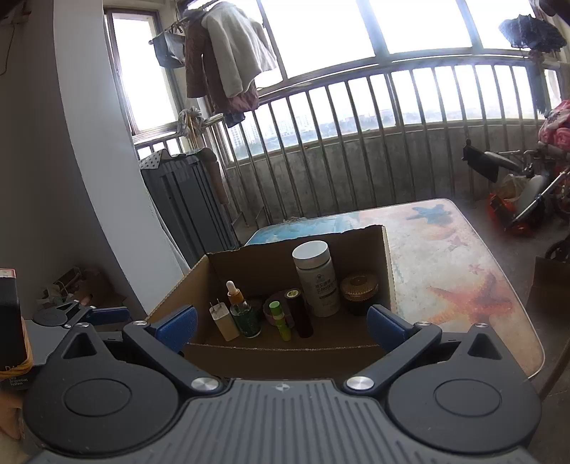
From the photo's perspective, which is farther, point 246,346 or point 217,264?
point 217,264

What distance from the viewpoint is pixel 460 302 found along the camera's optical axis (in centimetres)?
31.8

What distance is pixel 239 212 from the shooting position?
2.092 meters

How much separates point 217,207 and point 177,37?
1.303m

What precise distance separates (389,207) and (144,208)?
101.6 cm

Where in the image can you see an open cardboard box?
(387, 271)

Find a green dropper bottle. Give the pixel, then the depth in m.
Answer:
(244, 314), 0.394 m

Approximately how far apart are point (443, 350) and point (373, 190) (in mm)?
1581

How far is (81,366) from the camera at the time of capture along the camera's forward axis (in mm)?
51

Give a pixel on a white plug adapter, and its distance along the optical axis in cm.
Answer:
(223,323), 40.4 cm

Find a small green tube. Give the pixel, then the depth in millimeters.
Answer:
(280,319), 368 millimeters

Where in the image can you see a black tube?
[301,312]

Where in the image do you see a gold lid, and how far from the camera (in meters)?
[358,289], 0.371 meters

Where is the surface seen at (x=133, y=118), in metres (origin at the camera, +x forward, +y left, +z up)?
(1.631, 1.141, 0.933)

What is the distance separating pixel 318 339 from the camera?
0.365m

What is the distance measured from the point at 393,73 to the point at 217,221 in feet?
4.964

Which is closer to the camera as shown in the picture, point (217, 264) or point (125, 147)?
point (217, 264)

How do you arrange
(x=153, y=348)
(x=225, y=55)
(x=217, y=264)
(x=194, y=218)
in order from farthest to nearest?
(x=194, y=218), (x=225, y=55), (x=217, y=264), (x=153, y=348)

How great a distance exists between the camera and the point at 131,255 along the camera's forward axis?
3.322ft

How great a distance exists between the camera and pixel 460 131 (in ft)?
3.764

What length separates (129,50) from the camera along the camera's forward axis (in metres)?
1.436

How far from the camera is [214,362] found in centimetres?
29.0

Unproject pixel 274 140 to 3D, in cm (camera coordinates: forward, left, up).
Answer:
(168.4, 6.2, 67.3)
